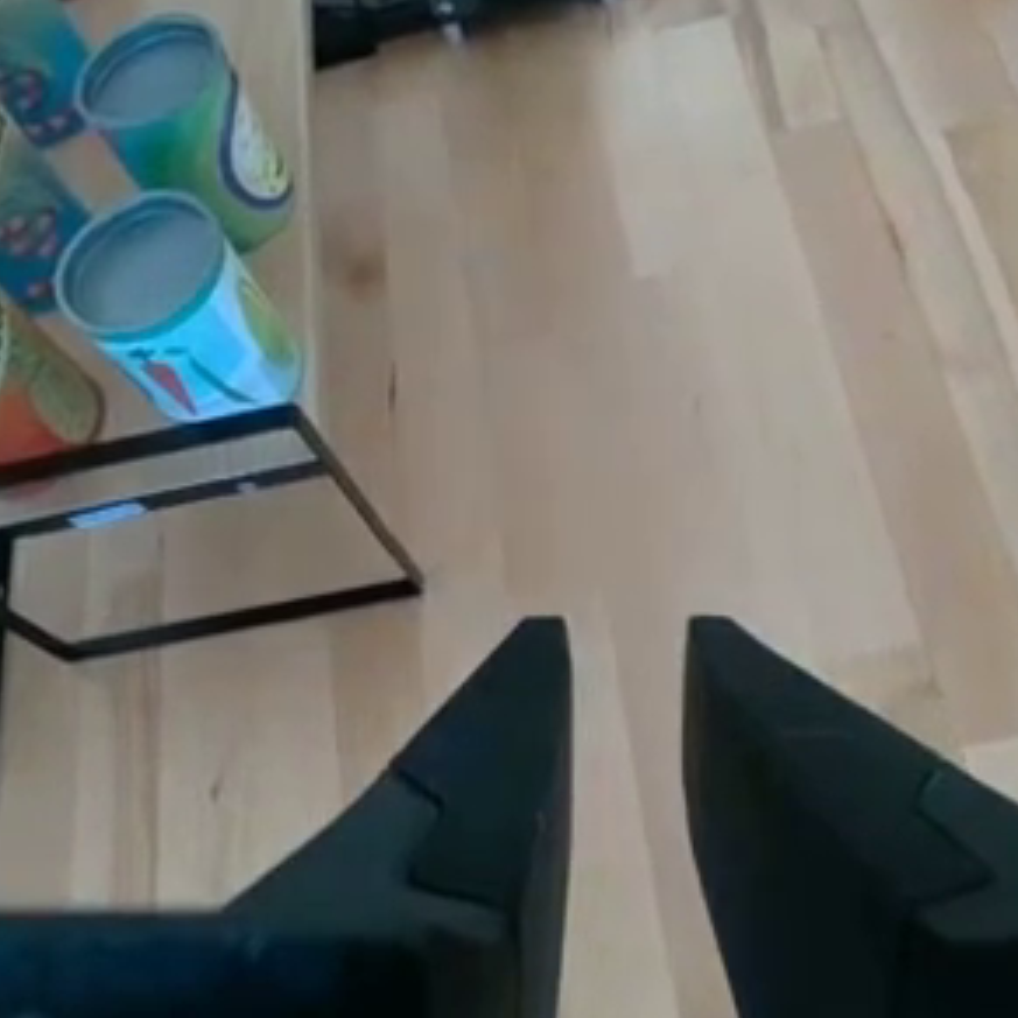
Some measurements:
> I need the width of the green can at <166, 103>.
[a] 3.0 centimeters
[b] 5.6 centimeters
[b] 5.6 centimeters
